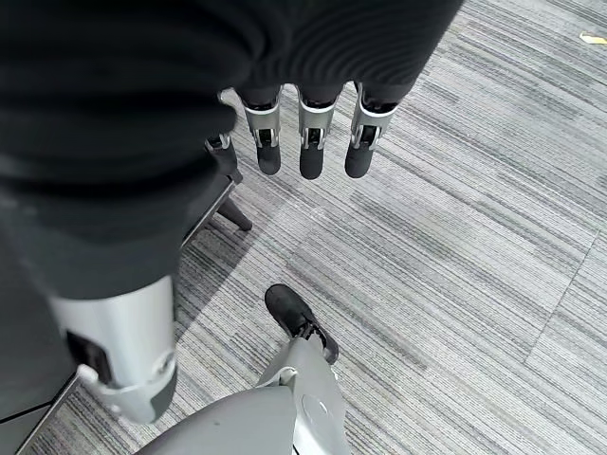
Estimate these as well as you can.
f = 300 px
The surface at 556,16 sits 69.6 centimetres from the camera.
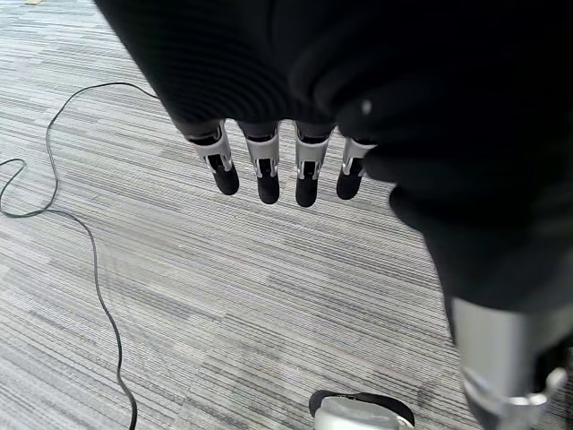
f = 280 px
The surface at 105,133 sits 101.4 centimetres from the camera.
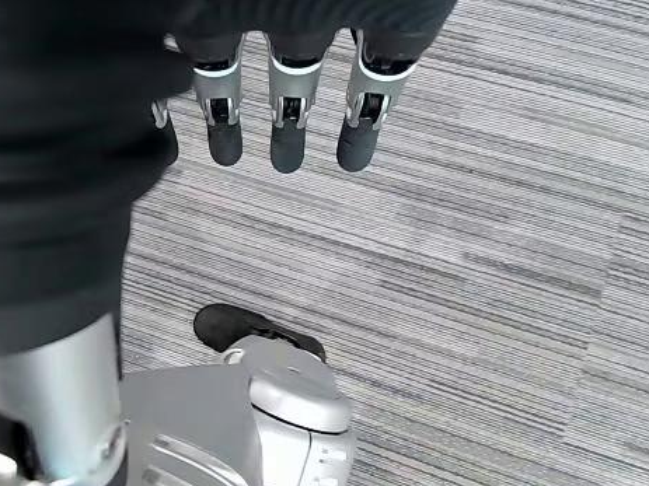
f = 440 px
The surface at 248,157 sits 62.1 centimetres from the camera.
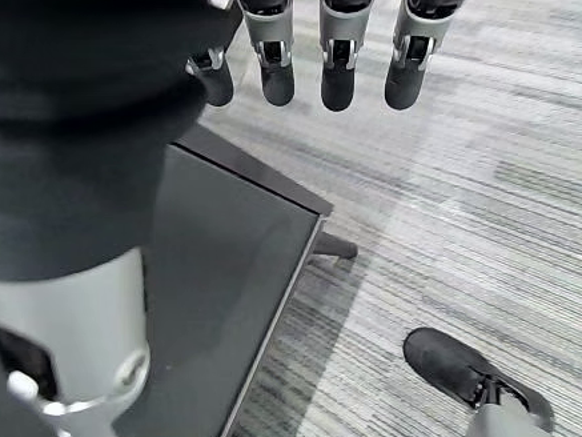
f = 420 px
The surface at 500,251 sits 56.4 centimetres from the camera.
